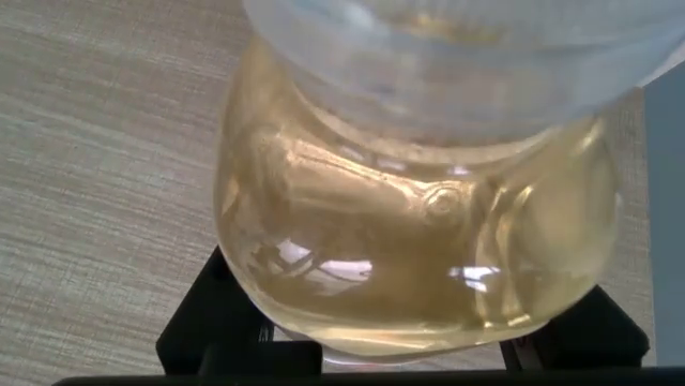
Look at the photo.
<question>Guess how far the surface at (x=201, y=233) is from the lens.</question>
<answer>189 mm</answer>
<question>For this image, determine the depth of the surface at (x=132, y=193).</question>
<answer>192 mm</answer>
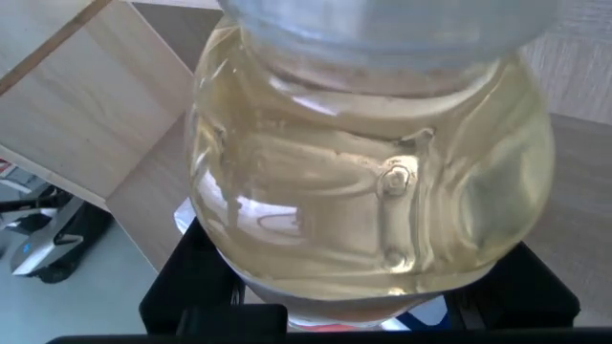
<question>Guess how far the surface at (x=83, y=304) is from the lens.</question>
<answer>1516 mm</answer>
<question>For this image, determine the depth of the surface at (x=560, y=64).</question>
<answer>334 mm</answer>
